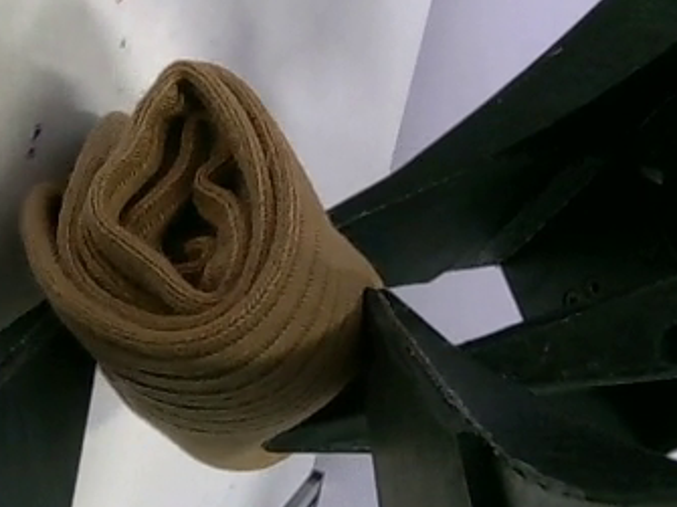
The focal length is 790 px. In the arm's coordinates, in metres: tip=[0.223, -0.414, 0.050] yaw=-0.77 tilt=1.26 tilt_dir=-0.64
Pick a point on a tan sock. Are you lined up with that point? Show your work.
Tan sock: at (201, 253)
Where the gripper would land if it went straight down: (226, 301)
Gap right in the picture ≈ -0.013 m
Gap up in the picture ≈ 0.026 m
Picture right, in the arm's axes = (cos(yaw), sin(yaw)) = (cos(-0.77), sin(-0.77)) = (0.718, -0.696)
Picture up, in the arm's axes = (-sin(yaw), cos(yaw)) = (0.696, 0.718)
Move = gap right · picture right + gap up · picture up = -0.013 · (0.718, -0.696) + 0.026 · (0.696, 0.718) = (0.009, 0.028) m
Goal = tip + move = (0.223, -0.414) + (0.009, 0.028) = (0.232, -0.386) m
Length of the move = √(0.009² + 0.028²) = 0.029 m
Lined up (within 0.02 m)? 0.029 ≥ 0.02, so no
